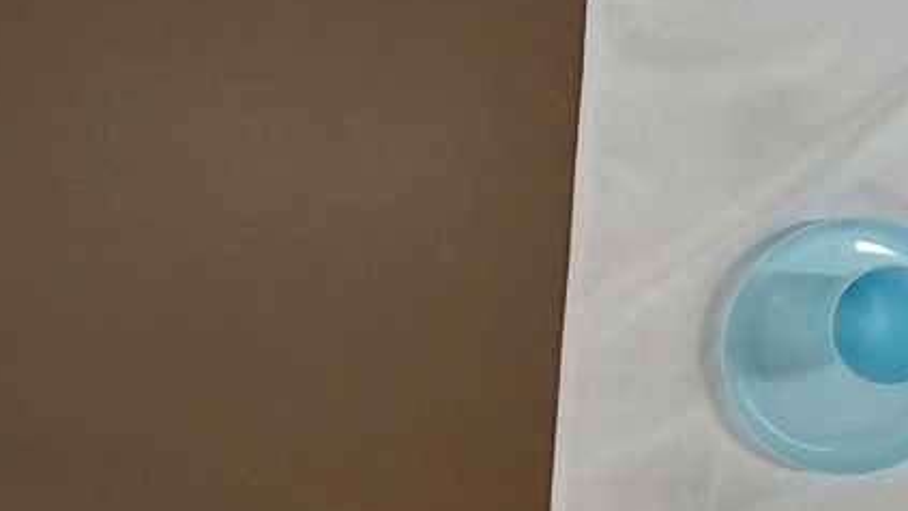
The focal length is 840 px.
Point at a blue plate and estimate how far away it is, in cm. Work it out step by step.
Pixel: (825, 419)
Edges: (851, 220), (851, 473)
Size in pixels = 473 − 220 = 253 px
Physical size ≈ 18.5 cm
Distance = focal length × physical size ÷ size in pixels = 840 × 18.5 ÷ 253 = 61.4 cm
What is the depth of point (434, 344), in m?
0.611
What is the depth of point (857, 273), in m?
0.589
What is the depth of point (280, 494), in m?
0.632
